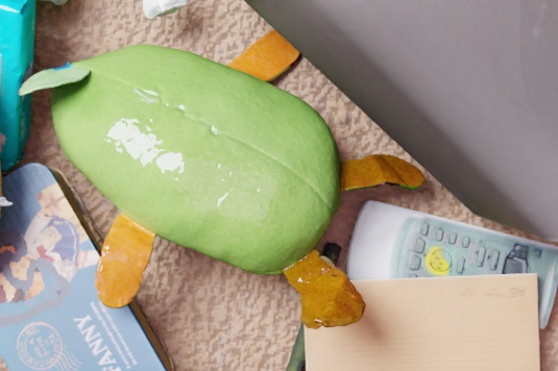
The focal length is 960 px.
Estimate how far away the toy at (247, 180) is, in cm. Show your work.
Opposite edges: (21, 88), (423, 182)
Actual size ≈ 25.9 cm
Apparent size = √((423 − 21)² + (182 − 88)²) = 413 px
Depth = focal length × actual size / apparent size = 960 × 25.9 / 413 = 60.2 cm
